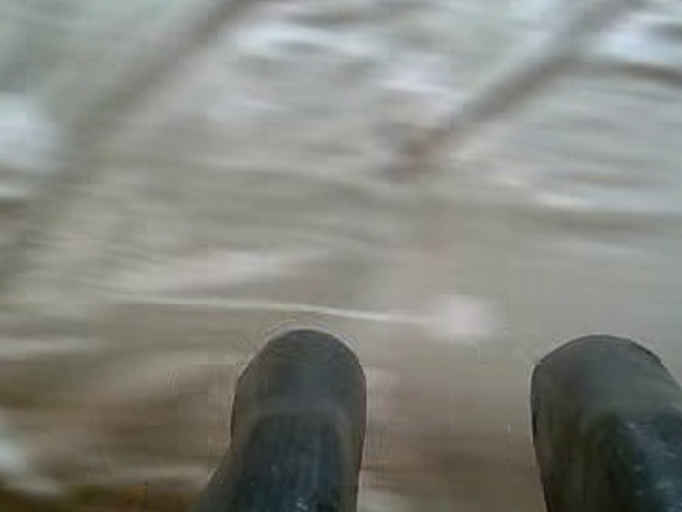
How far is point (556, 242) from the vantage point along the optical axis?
31.4 centimetres

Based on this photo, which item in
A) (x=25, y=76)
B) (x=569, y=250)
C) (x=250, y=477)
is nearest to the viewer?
(x=250, y=477)

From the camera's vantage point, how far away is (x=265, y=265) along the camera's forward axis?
323 mm

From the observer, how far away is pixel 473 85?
341mm

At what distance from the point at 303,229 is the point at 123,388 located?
9.9 cm

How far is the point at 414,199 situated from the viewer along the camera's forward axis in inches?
12.85

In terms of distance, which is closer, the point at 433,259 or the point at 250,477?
the point at 250,477

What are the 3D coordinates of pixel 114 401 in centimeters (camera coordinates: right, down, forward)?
(-9.4, 6.1, 31.7)

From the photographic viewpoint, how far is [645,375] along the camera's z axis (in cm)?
8.1

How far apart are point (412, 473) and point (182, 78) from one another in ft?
0.66

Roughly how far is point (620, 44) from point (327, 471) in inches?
12.72

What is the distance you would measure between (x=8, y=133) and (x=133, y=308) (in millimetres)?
99

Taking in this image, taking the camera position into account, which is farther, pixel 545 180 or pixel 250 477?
pixel 545 180

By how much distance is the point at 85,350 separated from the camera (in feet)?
1.05

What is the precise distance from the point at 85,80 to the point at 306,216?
0.12 m

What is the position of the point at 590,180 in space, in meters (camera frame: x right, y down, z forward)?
(0.105, -0.032, 0.322)

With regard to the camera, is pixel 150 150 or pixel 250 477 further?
pixel 150 150

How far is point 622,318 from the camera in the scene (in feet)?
0.99

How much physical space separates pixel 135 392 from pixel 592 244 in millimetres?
199

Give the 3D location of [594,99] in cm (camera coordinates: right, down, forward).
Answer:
(11.0, -6.8, 33.4)

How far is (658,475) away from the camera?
63mm

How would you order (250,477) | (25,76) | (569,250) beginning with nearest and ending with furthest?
1. (250,477)
2. (569,250)
3. (25,76)

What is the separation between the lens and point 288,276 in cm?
32.1
